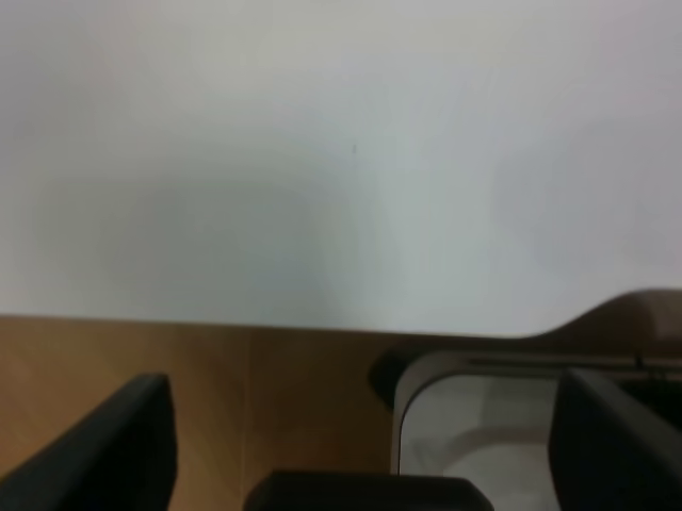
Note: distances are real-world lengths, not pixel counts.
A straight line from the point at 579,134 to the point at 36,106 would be 9 inches long.
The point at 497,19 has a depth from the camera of 10 inches.
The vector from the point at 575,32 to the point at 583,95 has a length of 1 inch.
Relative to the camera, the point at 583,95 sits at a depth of 10 inches.
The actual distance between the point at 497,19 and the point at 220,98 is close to 4 inches.
